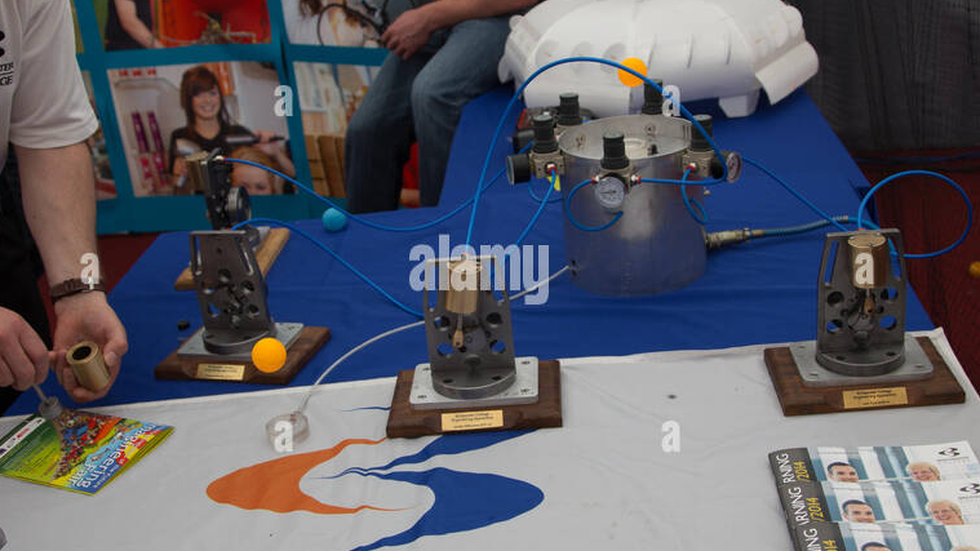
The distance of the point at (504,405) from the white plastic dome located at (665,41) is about 3 ft.
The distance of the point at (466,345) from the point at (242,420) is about 1 ft.
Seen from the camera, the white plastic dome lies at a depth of 8 ft.
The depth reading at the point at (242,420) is 6 ft.
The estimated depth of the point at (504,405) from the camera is 6 ft.
